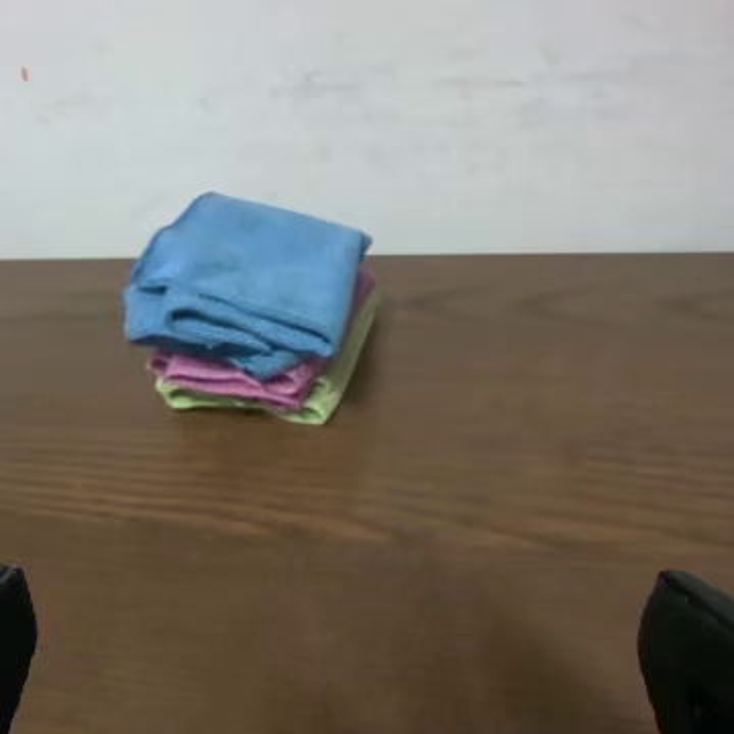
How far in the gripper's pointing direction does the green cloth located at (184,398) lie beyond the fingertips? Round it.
Something like 30 cm.
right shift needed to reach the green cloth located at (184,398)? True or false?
false
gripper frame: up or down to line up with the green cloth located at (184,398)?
Move down.
